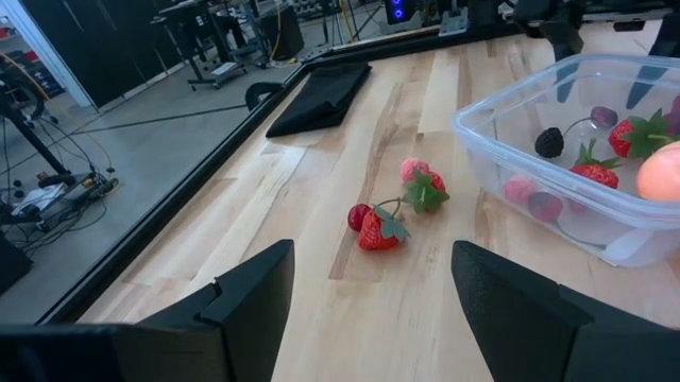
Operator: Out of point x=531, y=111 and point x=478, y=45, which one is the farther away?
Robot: point x=478, y=45
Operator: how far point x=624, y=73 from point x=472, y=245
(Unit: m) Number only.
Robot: 0.322
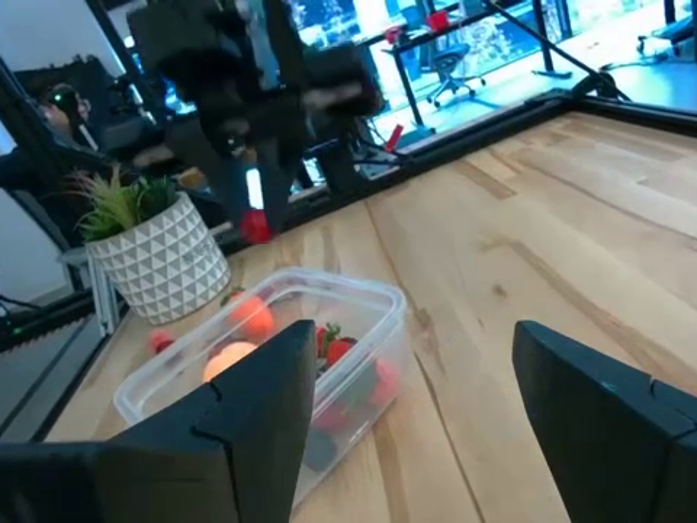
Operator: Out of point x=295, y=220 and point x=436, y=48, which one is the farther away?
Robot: point x=436, y=48
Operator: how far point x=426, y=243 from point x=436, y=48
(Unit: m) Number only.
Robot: 3.531
